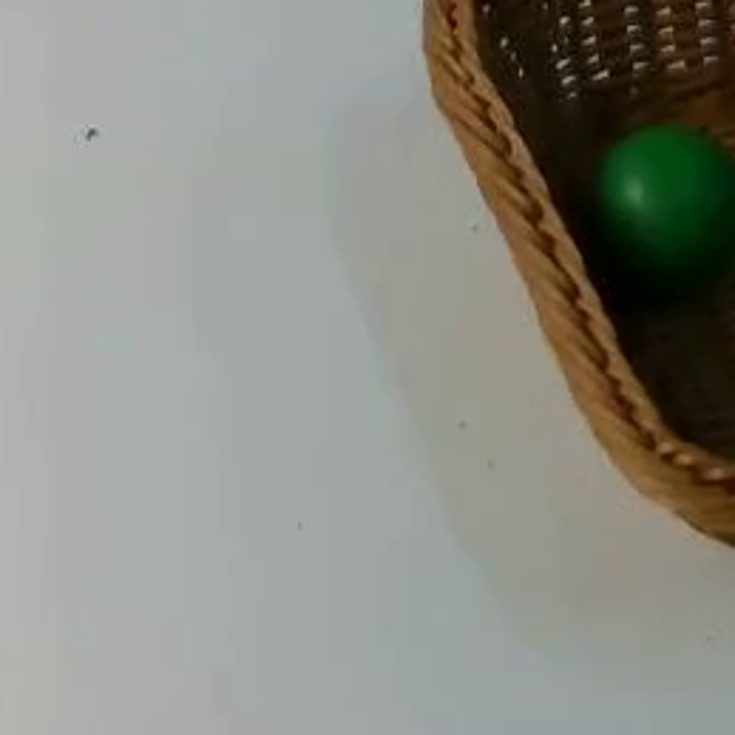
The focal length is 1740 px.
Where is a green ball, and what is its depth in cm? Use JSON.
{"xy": [676, 202], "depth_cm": 45.9}
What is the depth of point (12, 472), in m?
0.460
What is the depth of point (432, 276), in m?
0.497
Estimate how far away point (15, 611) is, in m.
0.438
